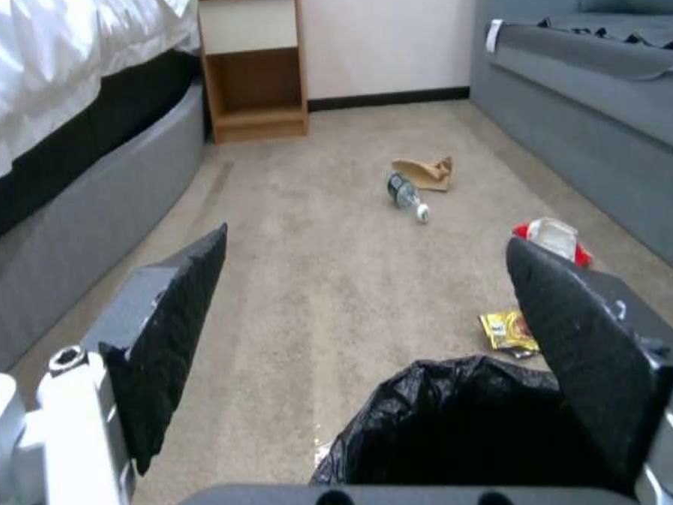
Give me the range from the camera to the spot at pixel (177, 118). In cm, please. 114.5
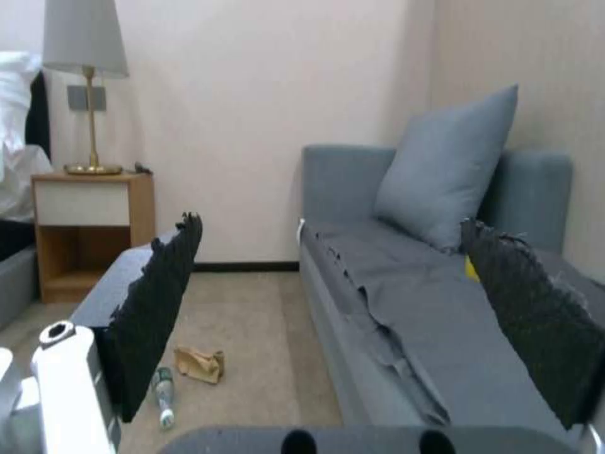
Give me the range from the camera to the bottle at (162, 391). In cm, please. 86.4
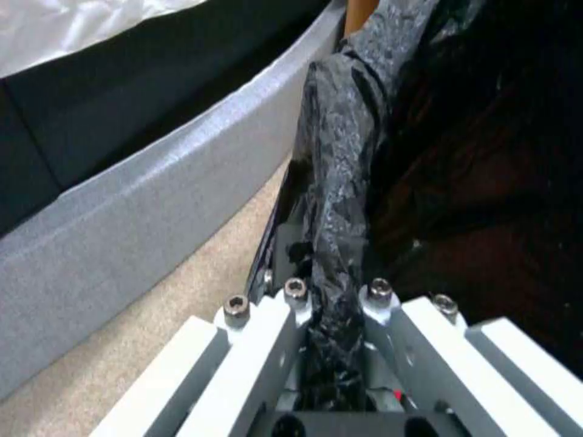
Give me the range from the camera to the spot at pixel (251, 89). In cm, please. 56.2
